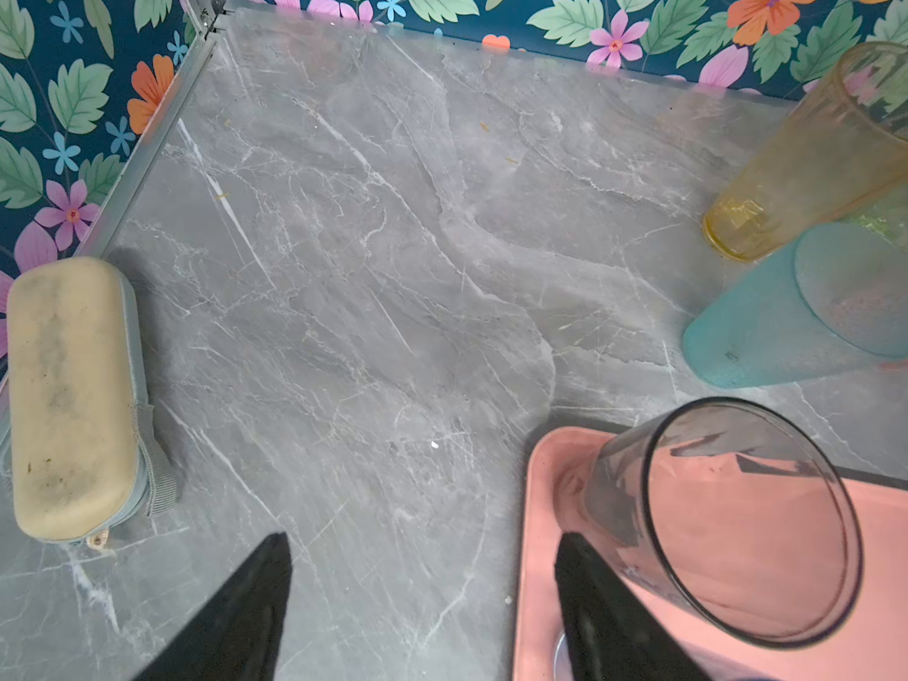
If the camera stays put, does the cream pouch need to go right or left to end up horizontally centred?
Right
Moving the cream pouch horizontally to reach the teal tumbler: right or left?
Right
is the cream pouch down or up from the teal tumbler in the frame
Down
